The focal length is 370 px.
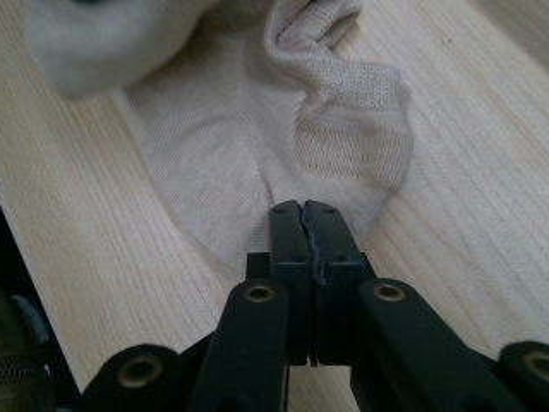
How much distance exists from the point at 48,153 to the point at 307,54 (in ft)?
0.325

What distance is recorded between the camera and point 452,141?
4.54 inches

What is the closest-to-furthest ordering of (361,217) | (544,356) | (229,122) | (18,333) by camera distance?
(544,356) → (361,217) → (229,122) → (18,333)

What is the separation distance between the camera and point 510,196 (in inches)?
4.31

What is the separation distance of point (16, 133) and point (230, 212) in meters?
0.090

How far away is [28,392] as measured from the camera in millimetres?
183

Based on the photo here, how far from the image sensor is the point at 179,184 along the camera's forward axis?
0.408ft

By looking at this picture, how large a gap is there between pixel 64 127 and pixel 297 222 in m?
0.104

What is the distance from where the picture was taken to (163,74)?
0.133 meters

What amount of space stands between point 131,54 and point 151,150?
32 millimetres

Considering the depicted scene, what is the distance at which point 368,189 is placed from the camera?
10.5 centimetres

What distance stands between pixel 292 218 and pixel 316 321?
0.024m

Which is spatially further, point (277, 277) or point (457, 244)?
point (457, 244)

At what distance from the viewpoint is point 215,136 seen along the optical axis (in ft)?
0.414

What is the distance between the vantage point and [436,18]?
4.92 inches

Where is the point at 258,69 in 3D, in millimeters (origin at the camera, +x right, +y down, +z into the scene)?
(-5, -46, 125)

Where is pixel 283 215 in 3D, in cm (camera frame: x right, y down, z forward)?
(0.2, 0.2, 8.4)

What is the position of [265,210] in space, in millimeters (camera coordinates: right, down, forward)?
(-3, 1, 109)

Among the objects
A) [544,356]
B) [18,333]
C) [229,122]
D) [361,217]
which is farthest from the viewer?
[18,333]

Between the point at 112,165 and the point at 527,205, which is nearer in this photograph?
the point at 527,205

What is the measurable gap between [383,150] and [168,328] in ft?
0.272

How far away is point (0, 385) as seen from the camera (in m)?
0.171

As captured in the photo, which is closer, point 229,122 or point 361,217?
point 361,217
